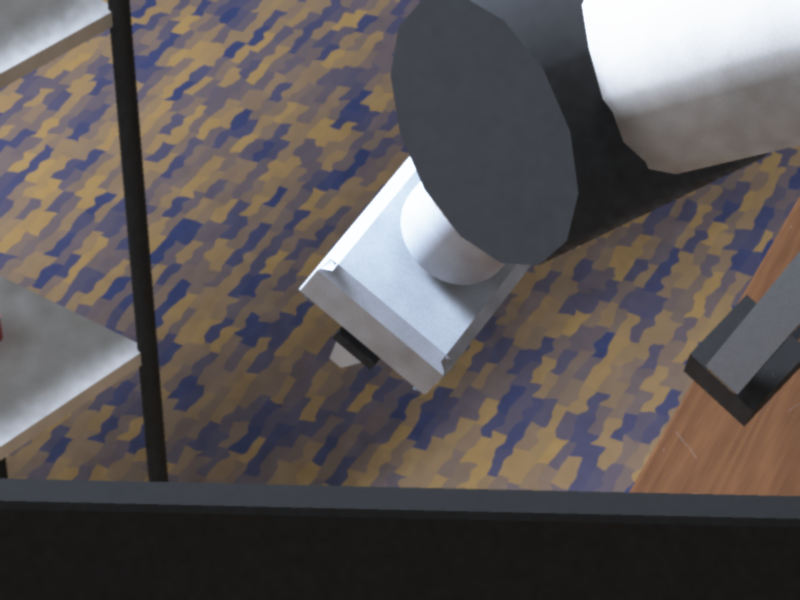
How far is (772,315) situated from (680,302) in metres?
1.695

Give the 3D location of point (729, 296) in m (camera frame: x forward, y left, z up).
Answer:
(2.841, -0.333, 0.004)

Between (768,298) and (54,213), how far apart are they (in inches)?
75.58

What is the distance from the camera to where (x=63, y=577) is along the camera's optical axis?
48.1cm

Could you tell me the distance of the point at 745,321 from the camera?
1151mm

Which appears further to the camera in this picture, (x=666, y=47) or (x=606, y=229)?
(x=606, y=229)

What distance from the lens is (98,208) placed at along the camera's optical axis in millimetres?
2995

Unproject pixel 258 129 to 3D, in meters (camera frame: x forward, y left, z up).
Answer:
(3.123, 0.157, 0.190)

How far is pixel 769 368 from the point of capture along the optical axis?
1.173 m

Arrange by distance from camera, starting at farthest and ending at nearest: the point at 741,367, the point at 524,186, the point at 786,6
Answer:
the point at 741,367, the point at 524,186, the point at 786,6

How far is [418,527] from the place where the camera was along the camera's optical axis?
471 millimetres

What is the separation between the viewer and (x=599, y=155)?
837 millimetres

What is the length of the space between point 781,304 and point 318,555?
68.7 centimetres

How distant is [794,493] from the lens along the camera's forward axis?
1249 mm

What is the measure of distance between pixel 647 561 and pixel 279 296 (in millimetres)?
2388

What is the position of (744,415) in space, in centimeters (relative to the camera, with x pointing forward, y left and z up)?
(118.6, -14.6, -4.9)

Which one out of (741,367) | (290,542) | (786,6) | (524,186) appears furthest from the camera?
(741,367)

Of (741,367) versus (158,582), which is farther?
(741,367)

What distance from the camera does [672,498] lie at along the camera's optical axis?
47.1cm

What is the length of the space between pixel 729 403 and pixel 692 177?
13.00 inches

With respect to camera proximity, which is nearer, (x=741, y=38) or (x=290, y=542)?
(x=290, y=542)

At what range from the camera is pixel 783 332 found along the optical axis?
114.4cm

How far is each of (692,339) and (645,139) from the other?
77.16 inches
